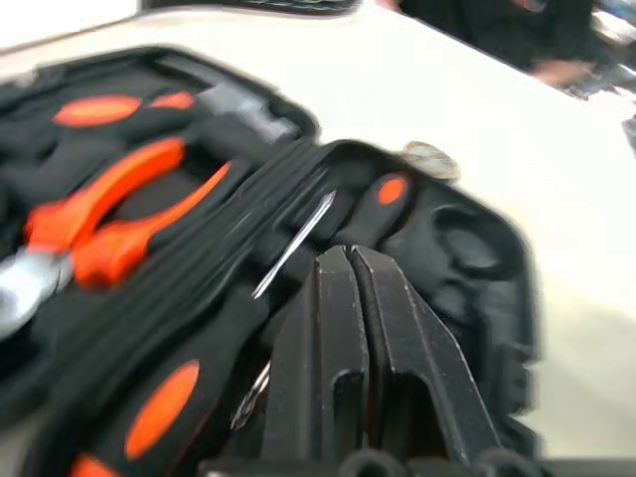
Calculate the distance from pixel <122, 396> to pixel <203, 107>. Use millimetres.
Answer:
About 169mm.
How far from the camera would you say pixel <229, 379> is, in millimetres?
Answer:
About 128mm.
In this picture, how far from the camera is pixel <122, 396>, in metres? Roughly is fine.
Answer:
About 0.11m.
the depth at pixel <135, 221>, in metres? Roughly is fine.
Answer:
About 0.16m.
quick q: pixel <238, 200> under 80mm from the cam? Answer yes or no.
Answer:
No.
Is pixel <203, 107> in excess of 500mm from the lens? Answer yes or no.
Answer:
No.
